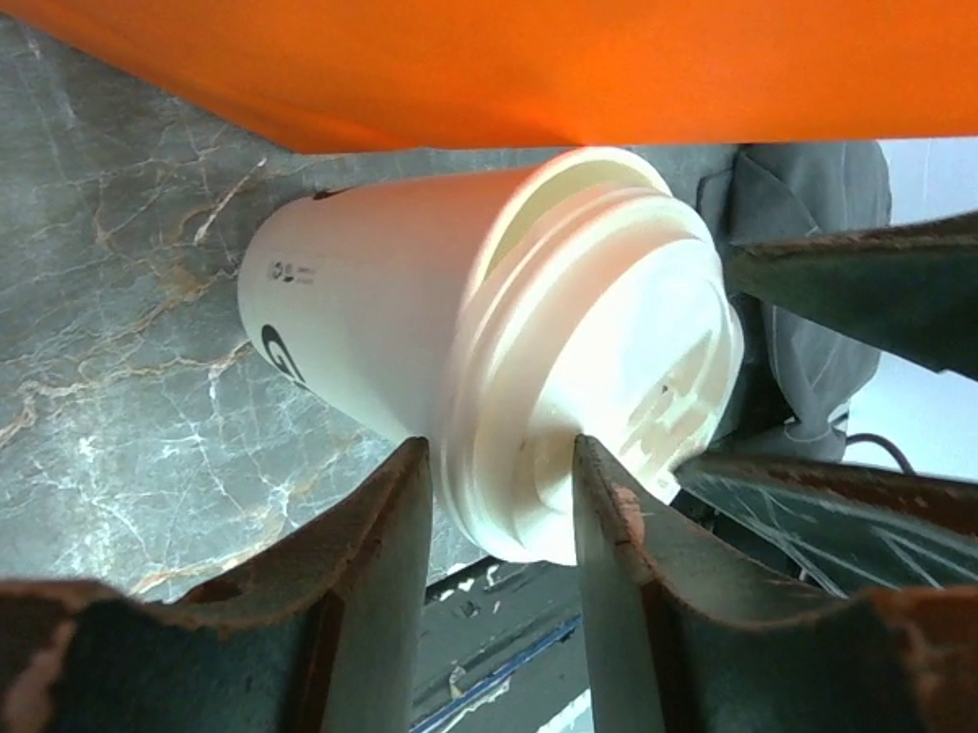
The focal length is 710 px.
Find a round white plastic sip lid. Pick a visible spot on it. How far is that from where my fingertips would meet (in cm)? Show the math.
Where the fingertips would meet: at (499, 455), depth ≈ 14.9 cm
Round white plastic sip lid: at (596, 352), depth ≈ 13.8 cm
Ahead = object depth − fingertip depth = 13.8 − 14.9 = -1.1 cm
Right of the fingertips ≈ 1.9 cm
Down from the fingertips ≈ -2.1 cm
Straight-line distance = √(ahead² + right² + down²) = √((-1.1)² + 1.9² + (-2.1)²) = 3.0 cm
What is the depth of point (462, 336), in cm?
13.0
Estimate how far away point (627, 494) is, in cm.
11.1
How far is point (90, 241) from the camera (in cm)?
17.9
